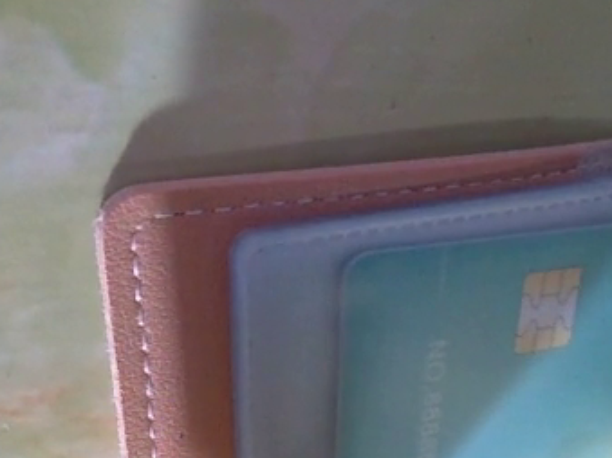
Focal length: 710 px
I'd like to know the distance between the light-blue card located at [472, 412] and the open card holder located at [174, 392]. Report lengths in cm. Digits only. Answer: 3.8
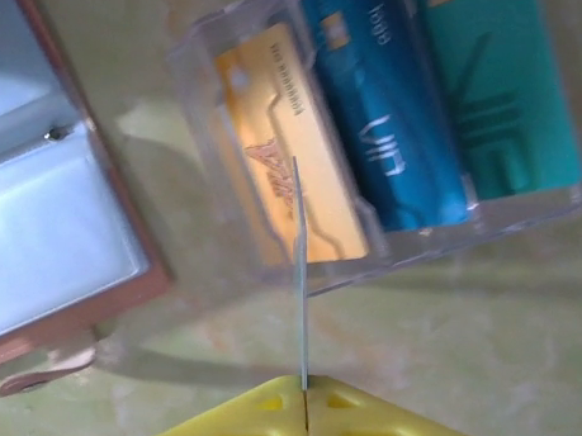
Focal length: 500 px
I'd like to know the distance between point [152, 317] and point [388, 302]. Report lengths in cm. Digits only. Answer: 10.8
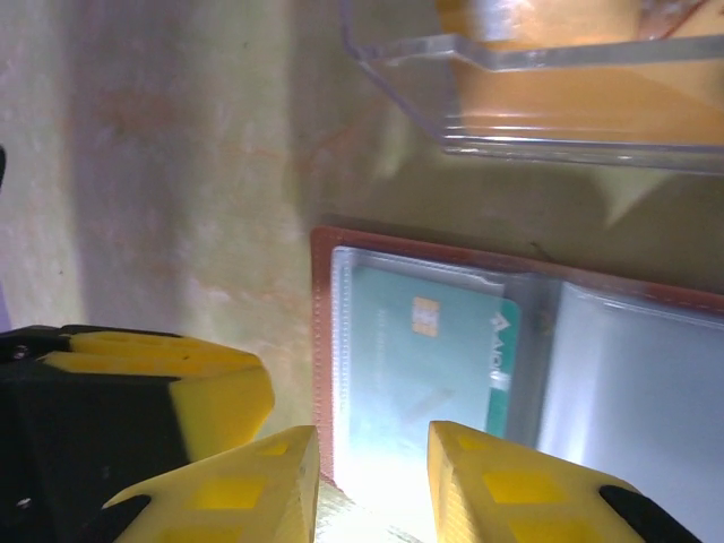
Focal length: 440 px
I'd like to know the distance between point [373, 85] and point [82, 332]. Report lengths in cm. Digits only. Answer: 13.3
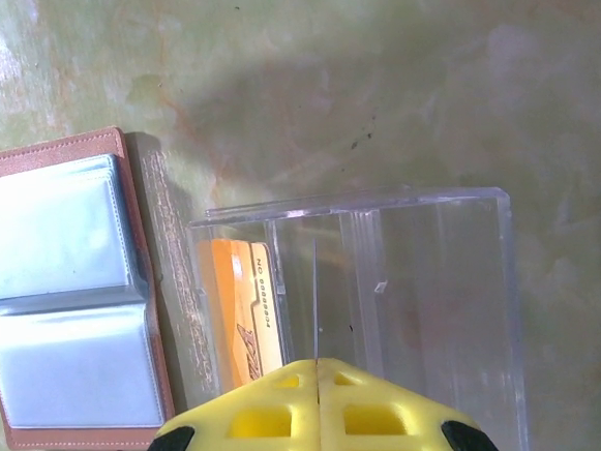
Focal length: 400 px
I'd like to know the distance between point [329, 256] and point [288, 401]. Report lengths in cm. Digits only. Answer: 10.6
